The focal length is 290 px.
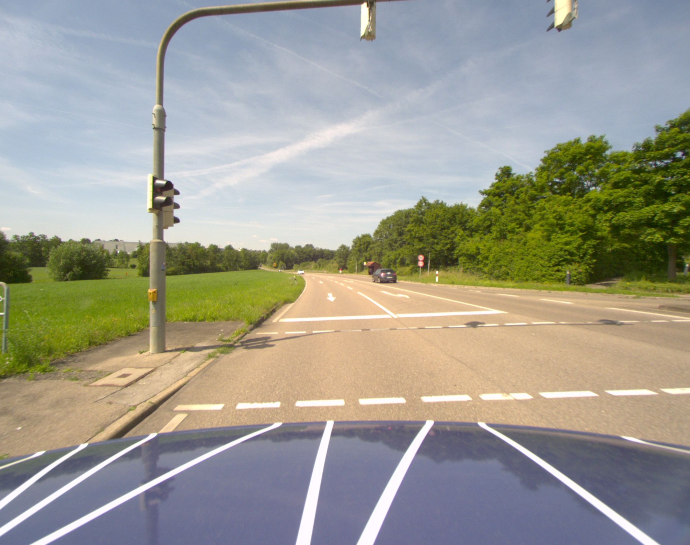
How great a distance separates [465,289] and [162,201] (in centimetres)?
1994

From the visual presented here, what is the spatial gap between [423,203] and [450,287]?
92.6ft

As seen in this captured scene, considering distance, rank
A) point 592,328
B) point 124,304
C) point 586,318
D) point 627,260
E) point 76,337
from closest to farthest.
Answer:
point 76,337 → point 592,328 → point 586,318 → point 124,304 → point 627,260

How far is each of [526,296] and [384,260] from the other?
44.2 metres

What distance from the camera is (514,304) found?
12.4 m

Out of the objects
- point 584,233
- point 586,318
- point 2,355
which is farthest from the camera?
point 584,233

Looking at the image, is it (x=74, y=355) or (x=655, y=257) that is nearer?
(x=74, y=355)

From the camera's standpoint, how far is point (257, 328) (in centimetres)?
841

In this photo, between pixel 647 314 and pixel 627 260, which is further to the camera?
pixel 627 260

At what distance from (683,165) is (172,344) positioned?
2473cm

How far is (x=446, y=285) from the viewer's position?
23.8 metres

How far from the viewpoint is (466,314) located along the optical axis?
33.1 feet

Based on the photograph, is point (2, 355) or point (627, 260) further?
point (627, 260)

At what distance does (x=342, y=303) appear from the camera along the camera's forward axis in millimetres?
14265

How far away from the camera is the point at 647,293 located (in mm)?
15068

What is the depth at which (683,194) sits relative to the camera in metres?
17.6

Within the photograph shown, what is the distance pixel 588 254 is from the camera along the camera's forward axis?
23.8m

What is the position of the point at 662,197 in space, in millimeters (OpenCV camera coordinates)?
(19099, -4530, 18803)

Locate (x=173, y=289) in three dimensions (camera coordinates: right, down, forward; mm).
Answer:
(-15541, 1526, 25848)

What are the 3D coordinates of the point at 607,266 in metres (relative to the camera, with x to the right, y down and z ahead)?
(22.28, -0.52, 26.31)

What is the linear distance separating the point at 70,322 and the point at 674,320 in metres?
19.0

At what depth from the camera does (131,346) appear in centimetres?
595

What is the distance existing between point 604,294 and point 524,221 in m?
14.8
